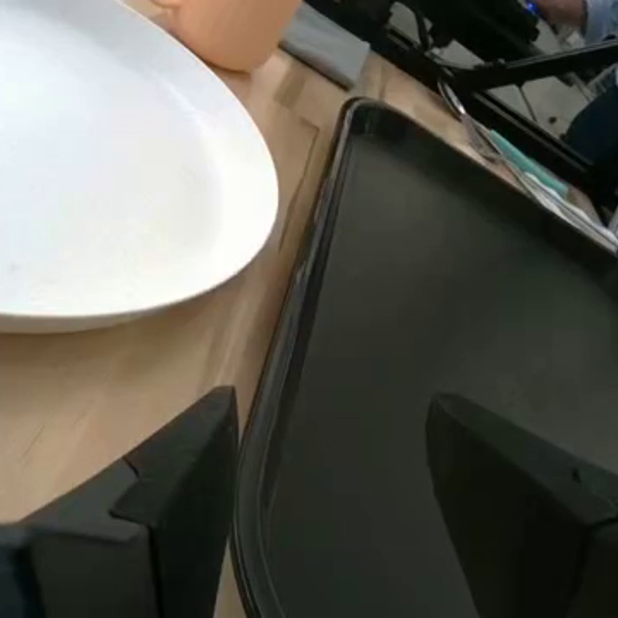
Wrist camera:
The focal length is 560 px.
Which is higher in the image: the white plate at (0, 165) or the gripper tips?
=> the white plate at (0, 165)
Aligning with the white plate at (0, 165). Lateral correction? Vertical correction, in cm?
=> 11.3 cm left; 3.8 cm up
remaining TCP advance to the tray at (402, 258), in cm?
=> around 19.9 cm
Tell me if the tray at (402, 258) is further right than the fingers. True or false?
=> true
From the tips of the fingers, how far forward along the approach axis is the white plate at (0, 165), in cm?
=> around 11.1 cm
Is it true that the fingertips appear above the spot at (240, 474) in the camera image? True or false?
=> true
